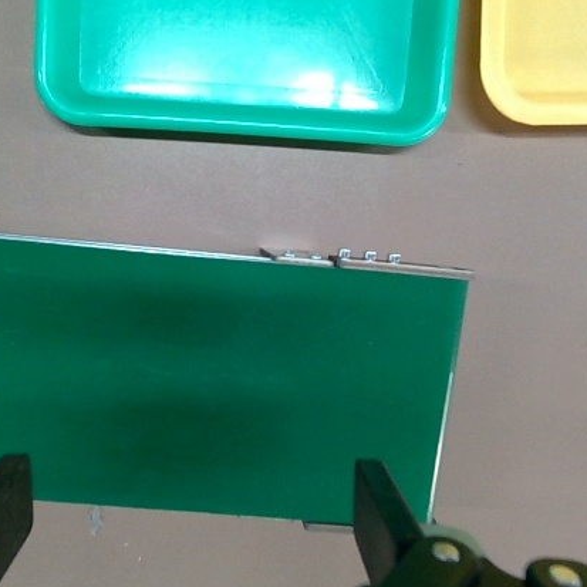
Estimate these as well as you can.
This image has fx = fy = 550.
Q: Would a person carrying the yellow tray located at (582, 3) over to the green tray located at (313, 34) have to move it toward the right or the left side of the photo?
A: left
Q: Would the fingertips stop short of the green tray located at (313, 34) with the gripper advancing 10 centimeters? Return a boolean.
A: True
Q: Up or down: which image direction moves the gripper away from the yellow tray located at (582, 3)?
A: down
